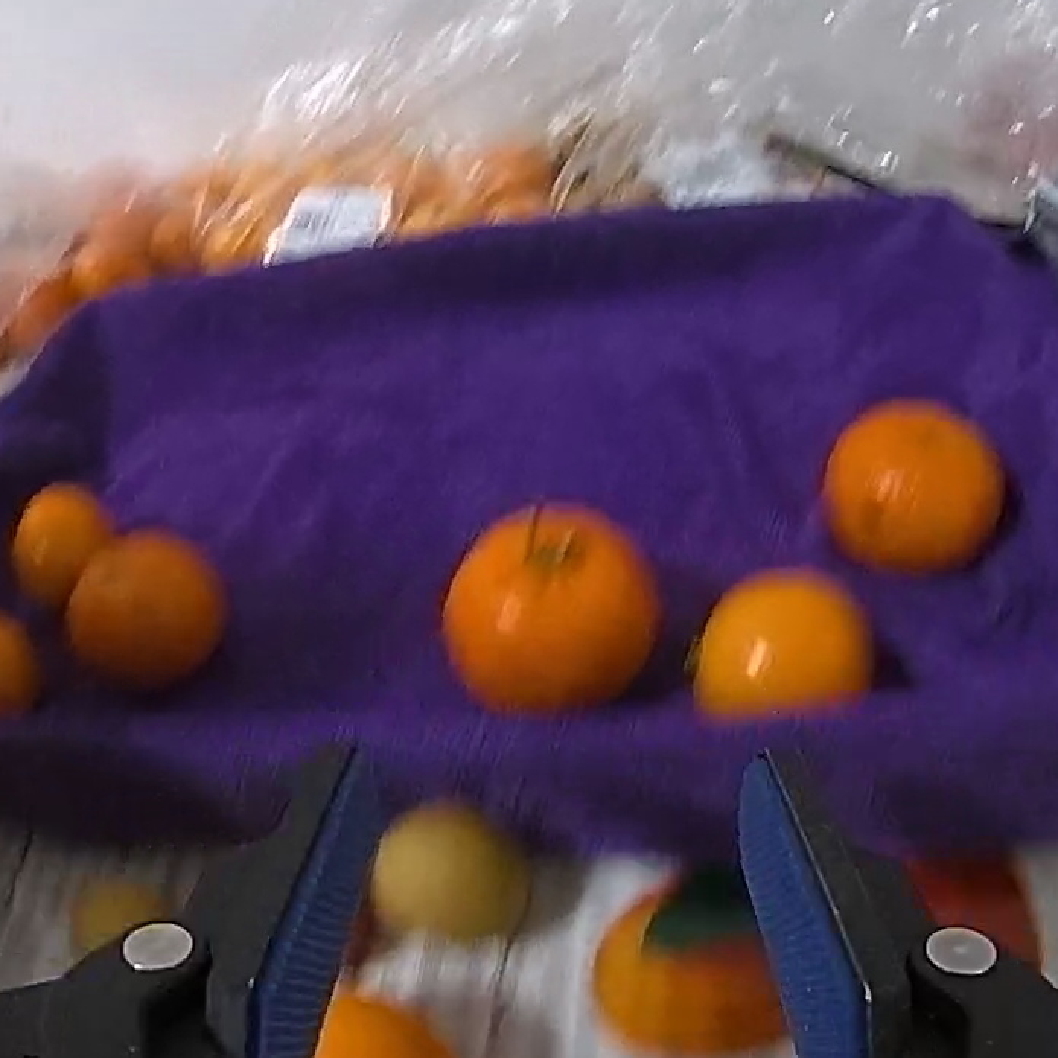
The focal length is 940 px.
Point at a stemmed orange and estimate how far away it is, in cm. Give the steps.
Location: (548, 609)
Endpoints: (442, 609), (661, 609)
Span in the image = 661 - 442 = 219 px
True span: about 4.4 cm
Distance = focal length * true span / span in the image = 940 * 4.4 / 219 = 18.9 cm
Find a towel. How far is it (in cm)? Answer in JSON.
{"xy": [538, 381], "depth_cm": 29.3}
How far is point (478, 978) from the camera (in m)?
0.161
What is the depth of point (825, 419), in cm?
25.2
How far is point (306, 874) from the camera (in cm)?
8.8
